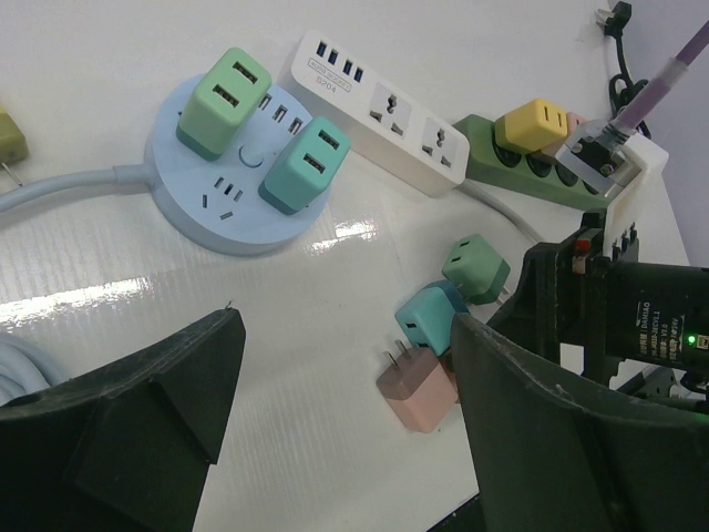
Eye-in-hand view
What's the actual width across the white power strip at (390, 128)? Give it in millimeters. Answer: 57 millimeters
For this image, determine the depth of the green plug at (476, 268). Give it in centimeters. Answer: 34.2 centimeters
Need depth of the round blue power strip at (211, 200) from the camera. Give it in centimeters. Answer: 23.7 centimeters
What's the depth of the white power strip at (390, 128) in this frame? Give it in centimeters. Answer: 31.5 centimeters
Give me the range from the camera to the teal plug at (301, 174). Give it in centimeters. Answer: 21.8 centimeters
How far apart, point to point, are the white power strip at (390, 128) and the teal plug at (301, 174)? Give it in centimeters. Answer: 12.3 centimeters
